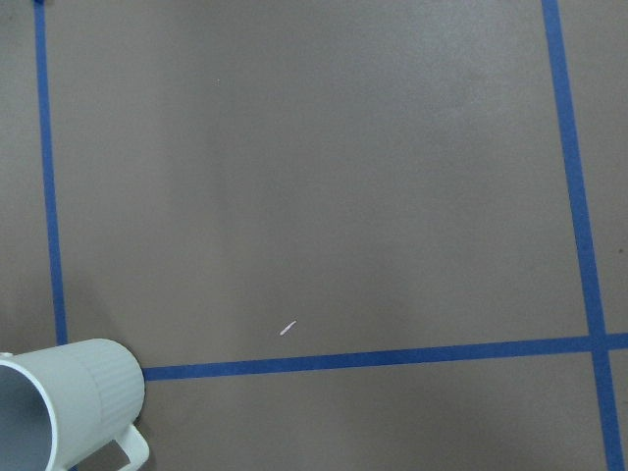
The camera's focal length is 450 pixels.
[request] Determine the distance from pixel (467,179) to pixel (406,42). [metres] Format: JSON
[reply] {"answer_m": 0.11}
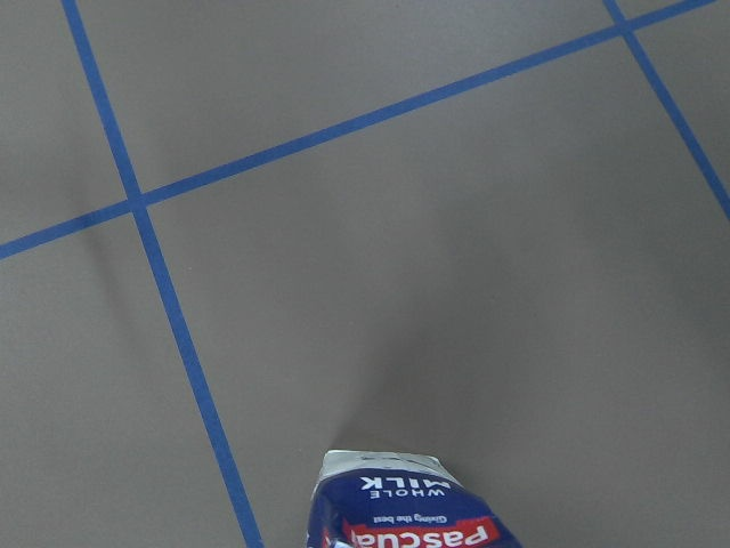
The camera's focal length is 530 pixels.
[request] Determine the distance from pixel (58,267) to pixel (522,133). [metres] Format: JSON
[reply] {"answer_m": 0.35}
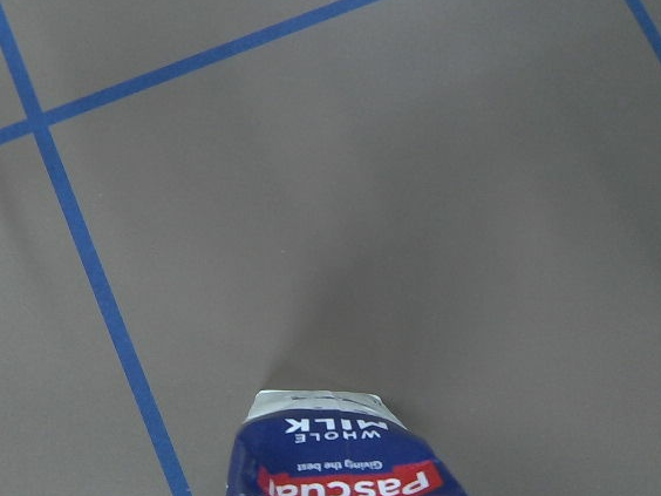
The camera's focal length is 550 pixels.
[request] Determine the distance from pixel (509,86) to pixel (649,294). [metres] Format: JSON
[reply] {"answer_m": 0.16}
